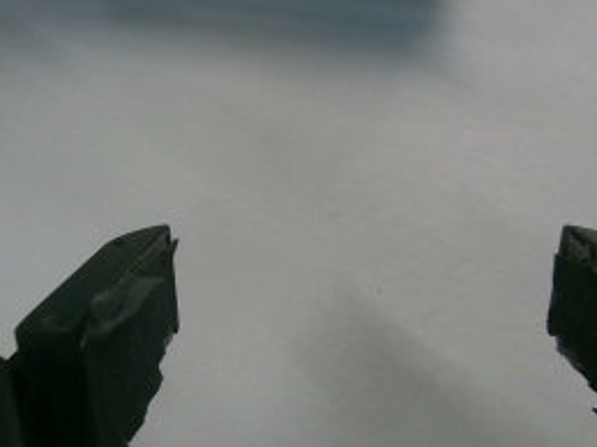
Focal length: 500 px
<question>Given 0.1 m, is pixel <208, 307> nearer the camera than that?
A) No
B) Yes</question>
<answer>A</answer>
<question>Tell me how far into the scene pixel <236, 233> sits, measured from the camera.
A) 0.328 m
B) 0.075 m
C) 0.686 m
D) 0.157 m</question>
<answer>D</answer>
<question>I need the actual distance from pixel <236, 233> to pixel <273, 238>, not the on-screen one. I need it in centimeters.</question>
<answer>1.2 cm</answer>
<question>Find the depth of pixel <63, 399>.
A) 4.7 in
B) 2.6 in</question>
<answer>B</answer>
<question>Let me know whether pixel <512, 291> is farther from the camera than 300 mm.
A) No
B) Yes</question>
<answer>A</answer>
